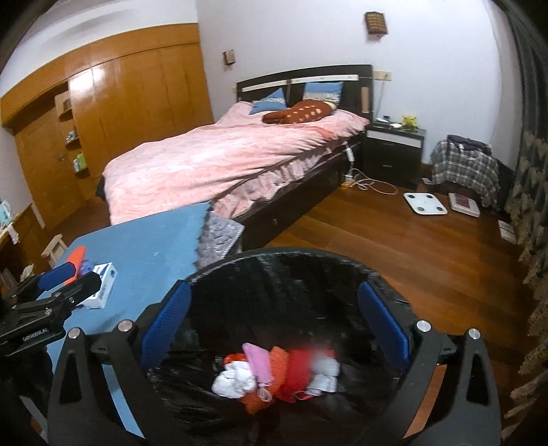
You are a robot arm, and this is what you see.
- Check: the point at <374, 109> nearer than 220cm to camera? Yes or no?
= yes
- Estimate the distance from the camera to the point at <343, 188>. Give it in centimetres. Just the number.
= 154.9
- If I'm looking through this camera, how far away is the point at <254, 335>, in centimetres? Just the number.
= 33.4
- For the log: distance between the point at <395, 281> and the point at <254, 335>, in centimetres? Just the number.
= 74.9
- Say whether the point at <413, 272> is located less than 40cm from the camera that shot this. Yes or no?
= no
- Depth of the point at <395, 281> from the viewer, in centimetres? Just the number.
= 80.8
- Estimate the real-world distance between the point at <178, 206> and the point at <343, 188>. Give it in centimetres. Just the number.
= 122.9
